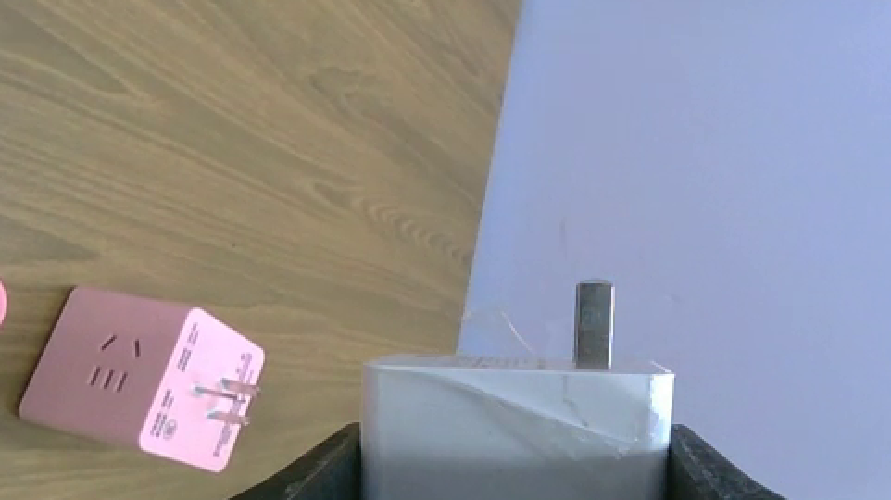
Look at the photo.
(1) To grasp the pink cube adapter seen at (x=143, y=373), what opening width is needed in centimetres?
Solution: 5.7 centimeters
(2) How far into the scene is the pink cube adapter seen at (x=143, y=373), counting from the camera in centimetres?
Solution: 27.8 centimeters
